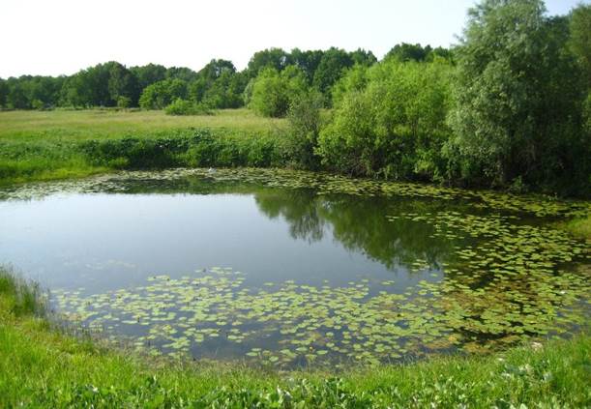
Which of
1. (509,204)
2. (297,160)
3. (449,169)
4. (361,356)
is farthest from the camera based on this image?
(297,160)

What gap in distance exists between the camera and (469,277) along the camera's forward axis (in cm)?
1240

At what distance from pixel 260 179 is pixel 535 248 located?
17.2m

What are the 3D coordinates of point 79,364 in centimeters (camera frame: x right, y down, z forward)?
(-291, 215, 676)

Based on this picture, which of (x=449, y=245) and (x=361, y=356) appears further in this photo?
(x=449, y=245)

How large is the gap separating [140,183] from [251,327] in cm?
1978

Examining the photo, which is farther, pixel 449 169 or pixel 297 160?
pixel 297 160

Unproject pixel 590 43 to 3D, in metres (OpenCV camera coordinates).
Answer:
(24.19, -13.25, 41.12)

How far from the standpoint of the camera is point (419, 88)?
26984 mm

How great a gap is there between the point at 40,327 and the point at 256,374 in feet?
14.0

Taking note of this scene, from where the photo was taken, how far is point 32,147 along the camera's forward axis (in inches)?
1216

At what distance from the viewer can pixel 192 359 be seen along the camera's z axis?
838 cm

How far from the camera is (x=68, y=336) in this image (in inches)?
340

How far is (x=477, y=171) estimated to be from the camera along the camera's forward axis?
24.4 meters

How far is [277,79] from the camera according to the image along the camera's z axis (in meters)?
58.9

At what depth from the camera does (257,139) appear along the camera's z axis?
34844mm

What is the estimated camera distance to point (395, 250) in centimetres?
1506

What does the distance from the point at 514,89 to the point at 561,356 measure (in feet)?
56.0

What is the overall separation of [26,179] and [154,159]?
8.66 meters

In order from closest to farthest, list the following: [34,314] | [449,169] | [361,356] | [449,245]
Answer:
[361,356] < [34,314] < [449,245] < [449,169]

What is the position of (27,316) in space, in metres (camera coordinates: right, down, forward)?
(-5.18, 2.17, 9.69)

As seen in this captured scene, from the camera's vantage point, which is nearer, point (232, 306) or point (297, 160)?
point (232, 306)

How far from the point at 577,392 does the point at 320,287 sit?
7.13 m
